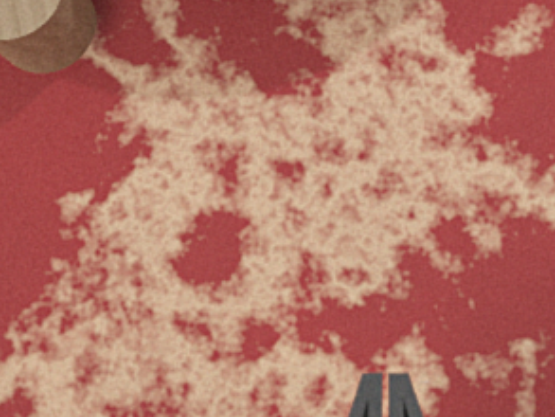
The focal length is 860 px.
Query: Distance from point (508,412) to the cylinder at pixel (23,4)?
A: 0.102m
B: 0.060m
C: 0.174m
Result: C
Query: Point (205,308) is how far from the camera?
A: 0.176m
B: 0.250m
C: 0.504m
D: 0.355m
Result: B
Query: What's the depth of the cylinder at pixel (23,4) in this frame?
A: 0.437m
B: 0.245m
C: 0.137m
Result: B
